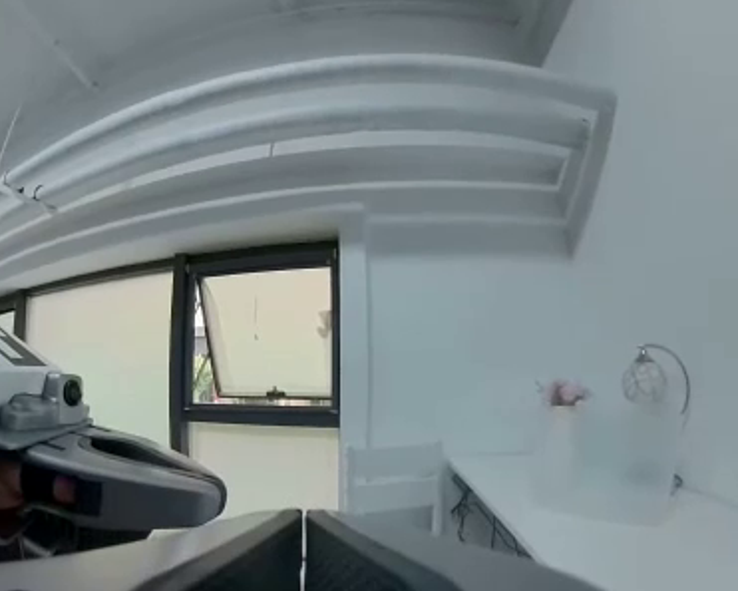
Of the spot at <488, 383> and the spot at <30, 305>, which has the smaller depth?
Answer:
the spot at <488, 383>
Which is farther from the spot the photo was taken from, the spot at <337, 263> or the spot at <474, 331>?
Answer:
the spot at <337, 263>
Check: the spot at <355, 219> nearer than 3 meters to camera? True or false?
Answer:
true
The spot at <233, 444>: how much farther than the spot at <84, 474>?
Answer:
1.22 meters
